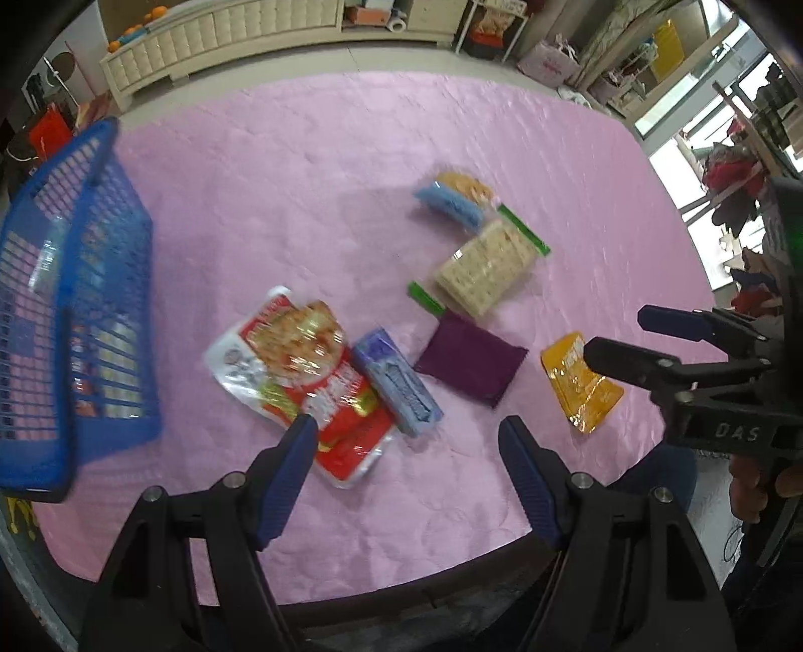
Counting pixel rows from the top of the image, which of the bluish-purple bar packet at (x=397, y=381) or the cracker pack has the higher row index?
A. the cracker pack B. the bluish-purple bar packet
-> B. the bluish-purple bar packet
Hit the orange packet at (x=582, y=389) from its right side, as seen in the image: would it move toward the picture's middle?
A. no B. yes
-> B. yes
Which side of the orange packet at (x=582, y=389) is the inner side, facing the bluish-purple bar packet at (x=397, y=381), in the image, left or right?
A. left B. right
-> A. left
